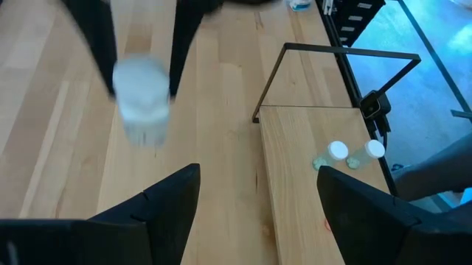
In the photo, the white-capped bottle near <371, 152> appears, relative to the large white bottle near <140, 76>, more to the right.
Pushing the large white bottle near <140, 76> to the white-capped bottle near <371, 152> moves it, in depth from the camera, farther
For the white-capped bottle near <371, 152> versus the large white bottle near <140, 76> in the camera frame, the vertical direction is down.
